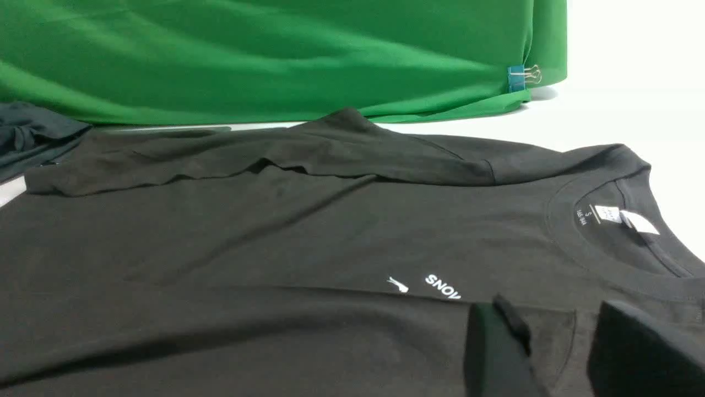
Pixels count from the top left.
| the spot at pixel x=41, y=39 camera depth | 63.7 cm. |
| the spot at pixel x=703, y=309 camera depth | 33.2 cm. |
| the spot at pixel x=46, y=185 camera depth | 50.6 cm. |
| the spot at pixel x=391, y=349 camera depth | 31.5 cm. |
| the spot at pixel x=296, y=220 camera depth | 43.9 cm. |
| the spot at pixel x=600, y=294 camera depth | 35.1 cm. |
